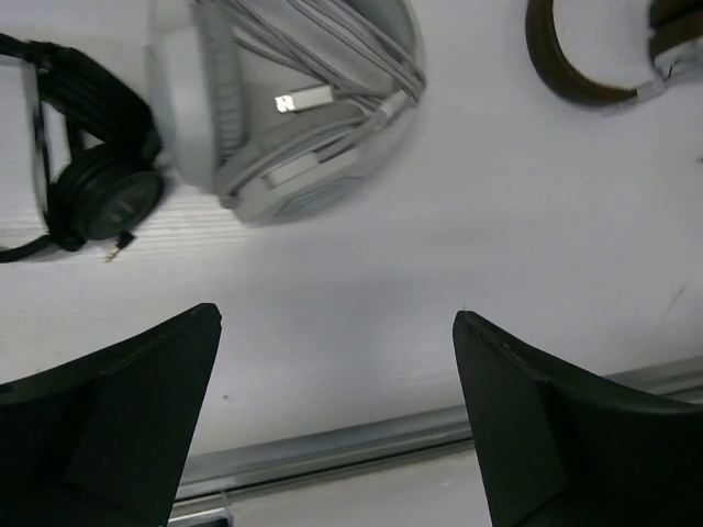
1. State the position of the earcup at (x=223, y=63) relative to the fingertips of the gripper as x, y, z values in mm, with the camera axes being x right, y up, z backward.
-69, 136, -102
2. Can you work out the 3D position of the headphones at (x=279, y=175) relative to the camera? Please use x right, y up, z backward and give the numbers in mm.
-43, 55, -257
